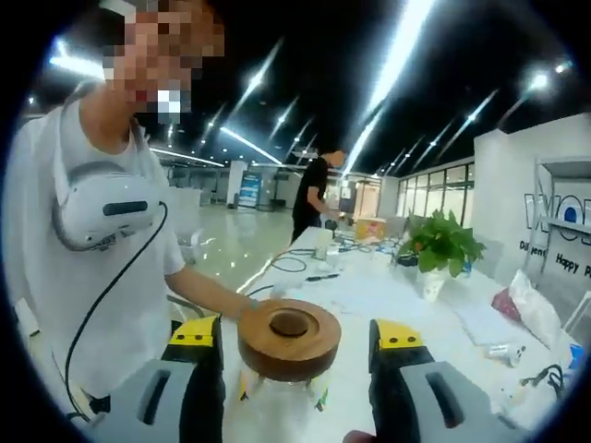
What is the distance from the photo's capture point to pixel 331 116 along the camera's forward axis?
3.472 m

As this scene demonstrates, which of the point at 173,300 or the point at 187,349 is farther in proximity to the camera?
the point at 173,300

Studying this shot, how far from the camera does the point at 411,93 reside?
2140 millimetres

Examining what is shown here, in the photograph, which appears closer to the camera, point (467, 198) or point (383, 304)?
point (383, 304)

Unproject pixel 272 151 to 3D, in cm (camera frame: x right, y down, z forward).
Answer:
(-82.6, -210.9, 527.0)

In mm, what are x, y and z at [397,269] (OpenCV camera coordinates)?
(446, 201, 830)

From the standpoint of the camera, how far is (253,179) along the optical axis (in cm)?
552.5

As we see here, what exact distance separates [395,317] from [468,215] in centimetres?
417.2

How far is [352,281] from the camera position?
2.166 feet

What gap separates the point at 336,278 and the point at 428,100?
3178mm

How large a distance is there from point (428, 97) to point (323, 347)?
340.9 cm

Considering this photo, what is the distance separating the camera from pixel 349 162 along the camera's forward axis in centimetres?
518.3

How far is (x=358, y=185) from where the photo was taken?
5305mm

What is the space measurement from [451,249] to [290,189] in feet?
17.335

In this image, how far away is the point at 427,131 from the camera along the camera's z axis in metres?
3.044

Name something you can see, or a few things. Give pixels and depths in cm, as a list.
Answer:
- lid (288, 338): 11.4 cm

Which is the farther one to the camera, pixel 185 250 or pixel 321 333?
pixel 185 250

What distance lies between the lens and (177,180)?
519.6 cm
